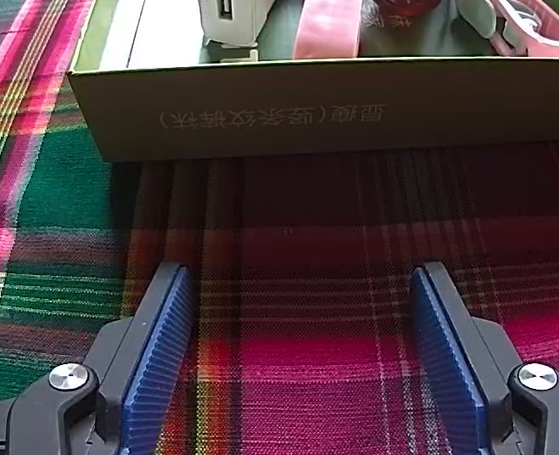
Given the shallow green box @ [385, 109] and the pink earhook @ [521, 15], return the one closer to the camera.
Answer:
That would be the shallow green box.
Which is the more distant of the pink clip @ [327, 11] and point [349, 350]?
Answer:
I think the pink clip @ [327, 11].
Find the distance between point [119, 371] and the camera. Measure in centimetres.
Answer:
Close to 8.4 centimetres.
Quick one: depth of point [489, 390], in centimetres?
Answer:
7.6 centimetres, roughly.
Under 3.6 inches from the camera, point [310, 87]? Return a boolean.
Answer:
false
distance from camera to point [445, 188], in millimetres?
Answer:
The camera is 142 millimetres from point [445, 188].
